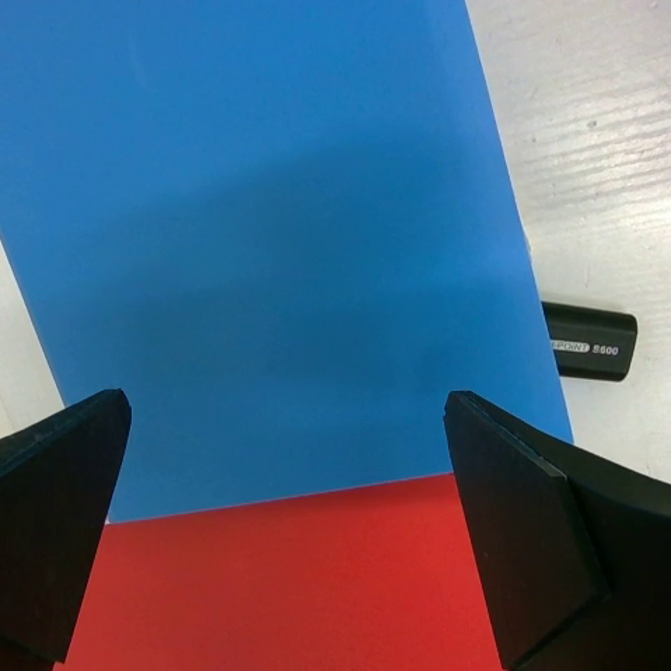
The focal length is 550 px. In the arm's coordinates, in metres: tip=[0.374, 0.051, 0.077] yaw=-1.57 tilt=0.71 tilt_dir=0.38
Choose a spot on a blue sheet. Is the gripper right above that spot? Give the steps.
Blue sheet: at (247, 237)
Going straight down, the gripper lands at: (338, 352)
Error right in the picture ≈ -0.035 m
Error up in the picture ≈ 0.041 m
Picture right, in the arm's axes = (cos(yaw), sin(yaw)) = (cos(-1.57), sin(-1.57)) = (0.001, -1.000)
Picture up, in the arm's axes = (-sin(yaw), cos(yaw)) = (1.000, 0.001)
Move = error right × picture right + error up × picture up = -0.035 × (0.001, -1.000) + 0.041 × (1.000, 0.001) = (0.041, 0.035) m
Goal = tip + move = (0.374, 0.051) + (0.041, 0.035) = (0.415, 0.086) m
Distance to move = √(0.041² + 0.035²) = 0.054 m
Lined up (within 0.02 m)? 0.054 ≥ 0.02, so no
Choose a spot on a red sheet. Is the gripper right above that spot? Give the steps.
Red sheet: at (289, 594)
Going straight down, the gripper lands at: (338, 352)
Error right in the picture ≈ -0.027 m
Error up in the picture ≈ -0.123 m
Picture right, in the arm's axes = (cos(yaw), sin(yaw)) = (cos(-1.57), sin(-1.57)) = (0.001, -1.000)
Picture up, in the arm's axes = (-sin(yaw), cos(yaw)) = (1.000, 0.001)
Move = error right × picture right + error up × picture up = -0.027 × (0.001, -1.000) + (-0.123) × (1.000, 0.001) = (-0.123, 0.027) m
Goal = tip + move = (0.374, 0.051) + (-0.123, 0.027) = (0.251, 0.078) m
Distance to move = √((-0.123)² + 0.027²) = 0.126 m
Lined up (within 0.02 m)? 0.126 ≥ 0.02, so no
